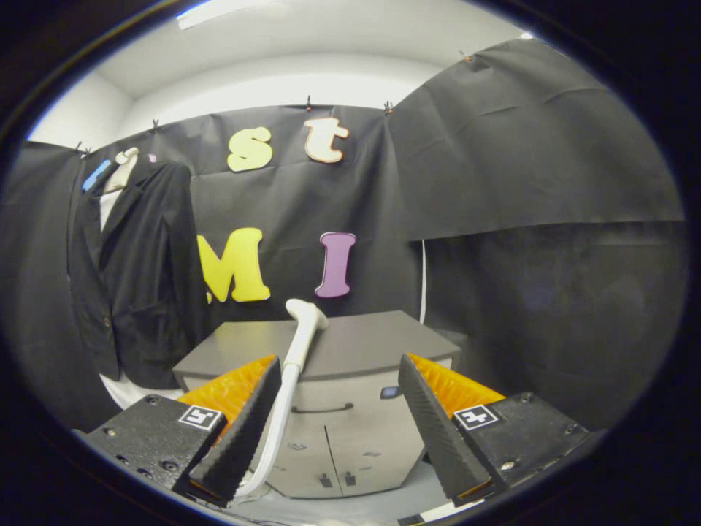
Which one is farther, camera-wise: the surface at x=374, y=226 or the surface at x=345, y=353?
Comparing the surface at x=374, y=226 with the surface at x=345, y=353, the object at greater depth is the surface at x=374, y=226.
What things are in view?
A dark jacket on a hanger, a grey cabinet, a white hose-like wand, colourful letters, black curtains and two gripper fingers are in view.
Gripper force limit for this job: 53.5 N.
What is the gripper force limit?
53.5 N
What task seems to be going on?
The gripper seems to be handling a white wand with a hose, perhaps to steam the hanging jacket.
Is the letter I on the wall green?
No, the letter I is purple.
